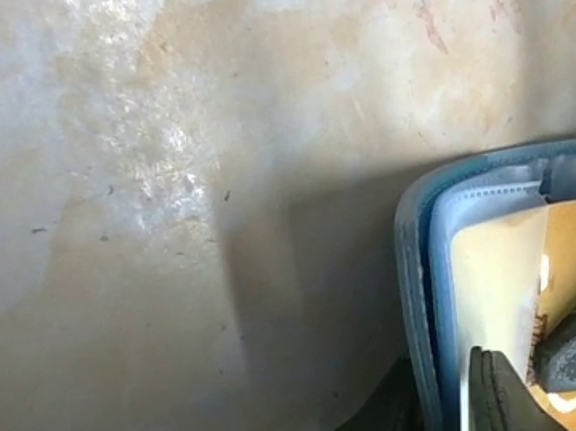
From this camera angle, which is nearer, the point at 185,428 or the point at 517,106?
the point at 185,428

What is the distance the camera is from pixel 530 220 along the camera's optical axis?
0.473 feet

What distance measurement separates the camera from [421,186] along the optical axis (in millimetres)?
137

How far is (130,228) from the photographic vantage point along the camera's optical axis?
0.353ft

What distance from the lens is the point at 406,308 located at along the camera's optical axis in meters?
0.131

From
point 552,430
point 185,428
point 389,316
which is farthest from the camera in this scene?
point 389,316

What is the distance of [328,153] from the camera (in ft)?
0.412

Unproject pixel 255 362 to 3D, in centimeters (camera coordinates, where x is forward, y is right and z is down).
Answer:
(12.5, -0.5, 2.6)

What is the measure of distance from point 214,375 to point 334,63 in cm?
5.7

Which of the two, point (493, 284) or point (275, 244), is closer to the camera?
point (275, 244)

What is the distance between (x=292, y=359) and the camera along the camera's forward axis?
0.130 metres

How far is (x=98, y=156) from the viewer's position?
0.103 m

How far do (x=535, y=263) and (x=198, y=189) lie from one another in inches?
3.07

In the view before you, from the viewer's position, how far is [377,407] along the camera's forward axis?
10.9cm

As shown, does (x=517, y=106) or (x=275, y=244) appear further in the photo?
(x=517, y=106)

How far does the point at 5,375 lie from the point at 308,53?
0.066 m

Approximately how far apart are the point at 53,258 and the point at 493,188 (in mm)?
84

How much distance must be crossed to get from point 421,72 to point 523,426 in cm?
7.2

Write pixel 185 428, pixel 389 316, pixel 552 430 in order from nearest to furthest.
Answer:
1. pixel 552 430
2. pixel 185 428
3. pixel 389 316

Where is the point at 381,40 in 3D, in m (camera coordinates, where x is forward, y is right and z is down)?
(0.128, 0.017, -0.032)

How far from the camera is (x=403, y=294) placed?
0.430 ft

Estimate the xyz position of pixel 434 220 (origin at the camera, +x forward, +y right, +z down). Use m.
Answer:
(0.132, 0.028, 0.001)

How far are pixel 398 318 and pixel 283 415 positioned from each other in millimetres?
32
